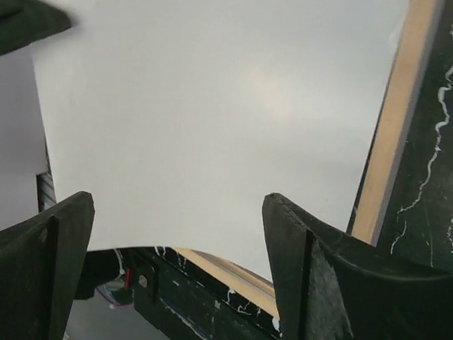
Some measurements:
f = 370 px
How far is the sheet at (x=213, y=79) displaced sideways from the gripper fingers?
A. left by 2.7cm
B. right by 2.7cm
B
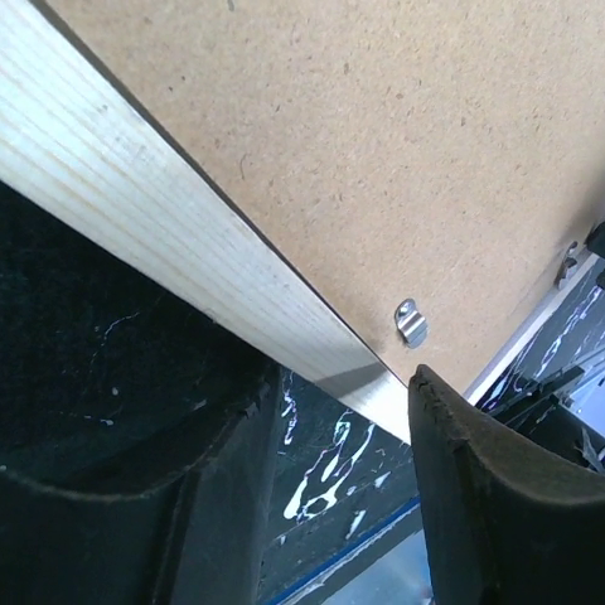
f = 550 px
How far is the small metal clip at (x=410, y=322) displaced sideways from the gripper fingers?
Right by 1.9cm
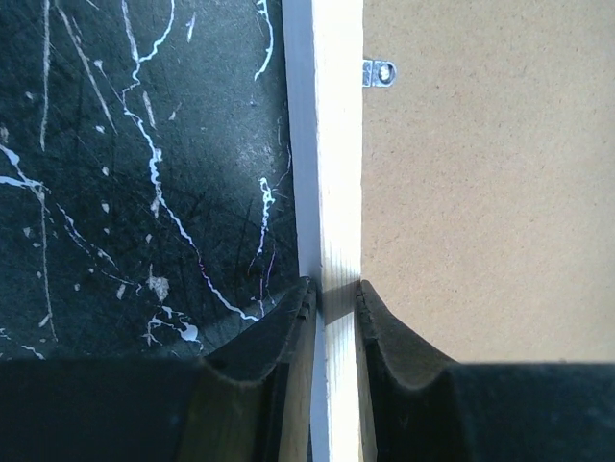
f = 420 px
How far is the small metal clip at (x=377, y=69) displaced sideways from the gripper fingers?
Right by 1.4cm
